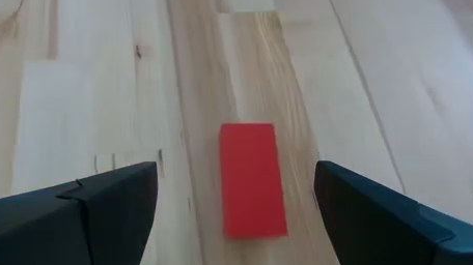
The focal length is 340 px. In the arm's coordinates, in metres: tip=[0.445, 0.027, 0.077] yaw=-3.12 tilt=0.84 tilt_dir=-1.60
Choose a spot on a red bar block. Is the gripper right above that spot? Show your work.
Red bar block: pixel (252, 195)
Where the gripper would land: (218, 223)
Gap right in the picture: about 0.016 m
Gap up in the picture: about 0.012 m
Picture right, in the arm's axes = (cos(yaw), sin(yaw)) = (cos(-3.12), sin(-3.12)) = (-1.000, -0.022)
Picture up, in the arm's axes = (-sin(yaw), cos(yaw)) = (0.022, -1.000)
Move = gap right * picture right + gap up * picture up = 0.016 * (-1.000, -0.022) + 0.012 * (0.022, -1.000) = (-0.016, -0.012) m
Target = tip + move = (0.445, 0.027) + (-0.016, -0.012) = (0.429, 0.015) m
Distance to move = sqrt((-0.016)^2 + (-0.012)^2) = 0.02000 m
Lined up (within 0.02 m)? 0.02000 >= 0.02, so no
